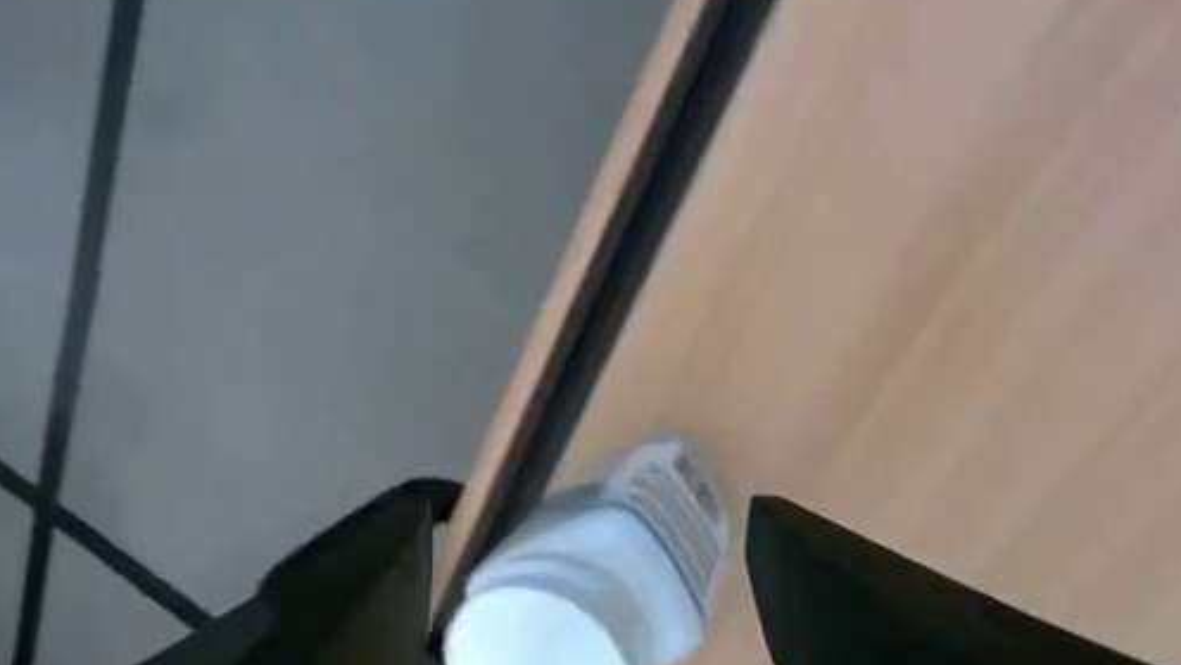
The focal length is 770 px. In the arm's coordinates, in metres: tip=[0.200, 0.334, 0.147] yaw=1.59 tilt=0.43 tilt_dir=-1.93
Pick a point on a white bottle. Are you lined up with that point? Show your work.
White bottle: pixel (580, 618)
Where the gripper would land: (708, 404)
Error right in the picture ≈ -0.010 m
Error up in the picture ≈ -0.027 m
Picture right, in the arm's axes = (cos(yaw), sin(yaw)) = (cos(1.59), sin(1.59)) = (-0.019, 1.000)
Picture up, in the arm's axes = (-sin(yaw), cos(yaw)) = (-1.000, -0.019)
Move = error right × picture right + error up × picture up = -0.010 × (-0.019, 1.000) + (-0.027) × (-1.000, -0.019) = (0.027, -0.009) m
New position = tip + move = (0.200, 0.334) + (0.027, -0.009) = (0.227, 0.325) m
Length of the move = √(0.027² + (-0.009)²) = 0.028 m
Lined up (within 0.02 m)? 0.028 ≥ 0.02, so no
